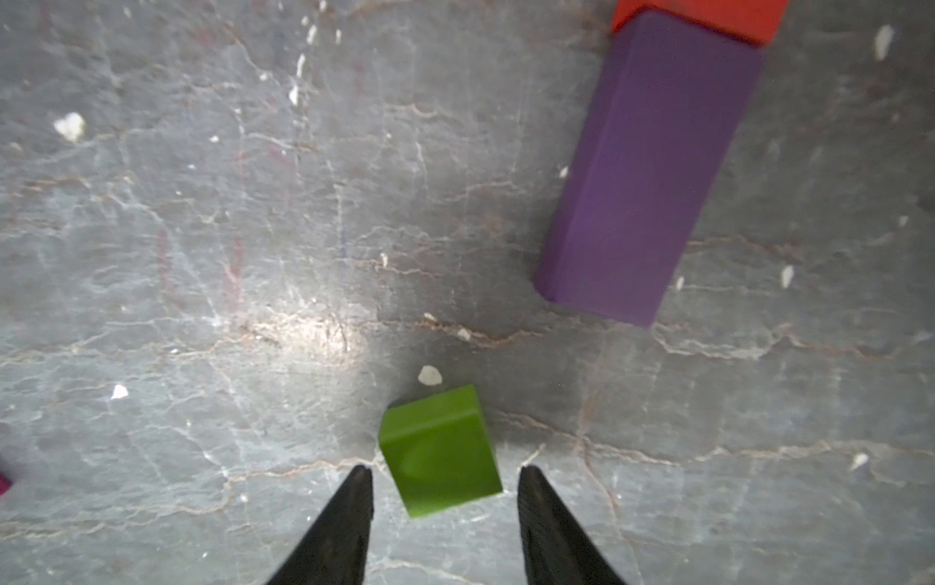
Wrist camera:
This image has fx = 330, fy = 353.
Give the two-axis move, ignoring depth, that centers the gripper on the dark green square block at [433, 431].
0.6 cm to the left / 1.3 cm up
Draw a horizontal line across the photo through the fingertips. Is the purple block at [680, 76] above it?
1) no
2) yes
2)
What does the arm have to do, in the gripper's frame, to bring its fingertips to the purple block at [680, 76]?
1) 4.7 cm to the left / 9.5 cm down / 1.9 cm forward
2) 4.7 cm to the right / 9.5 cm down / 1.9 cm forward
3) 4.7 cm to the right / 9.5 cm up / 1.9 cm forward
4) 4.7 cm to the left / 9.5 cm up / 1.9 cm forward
3)
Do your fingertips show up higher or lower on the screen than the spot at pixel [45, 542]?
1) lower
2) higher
2)
